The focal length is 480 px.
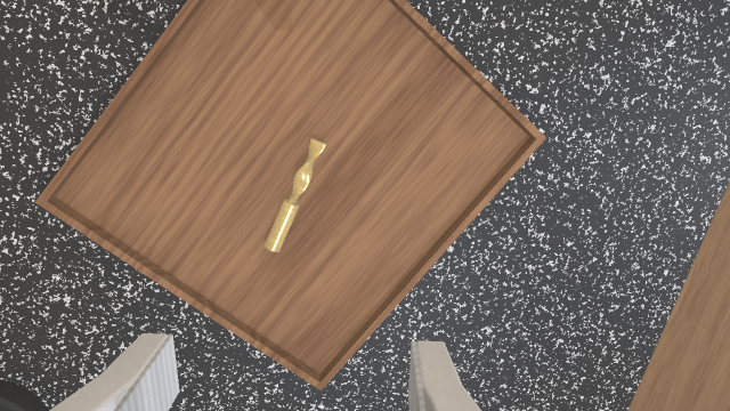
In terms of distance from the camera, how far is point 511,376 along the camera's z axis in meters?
0.422

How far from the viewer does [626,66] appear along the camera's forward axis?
0.366m

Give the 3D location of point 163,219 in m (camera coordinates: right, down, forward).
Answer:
(-0.145, 0.010, 0.348)

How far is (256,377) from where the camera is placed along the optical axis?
391 millimetres

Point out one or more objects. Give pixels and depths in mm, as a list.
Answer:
- tray [242, 147]: 342 mm

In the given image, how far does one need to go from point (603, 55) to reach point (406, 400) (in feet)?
1.043

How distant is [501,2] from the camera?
1.126 ft

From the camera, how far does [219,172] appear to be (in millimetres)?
345

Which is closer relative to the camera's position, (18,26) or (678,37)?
(18,26)

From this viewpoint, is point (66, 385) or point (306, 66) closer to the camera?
point (306, 66)

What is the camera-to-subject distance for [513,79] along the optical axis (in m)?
0.358

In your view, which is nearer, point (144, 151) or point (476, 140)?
point (144, 151)

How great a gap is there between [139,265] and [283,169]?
0.399 ft

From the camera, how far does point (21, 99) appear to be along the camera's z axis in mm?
320

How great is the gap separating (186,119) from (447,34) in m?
0.192

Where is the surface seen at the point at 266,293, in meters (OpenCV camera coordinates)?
(-0.076, 0.068, 0.372)

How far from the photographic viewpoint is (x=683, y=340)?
123.0cm

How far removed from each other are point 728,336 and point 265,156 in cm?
139.8
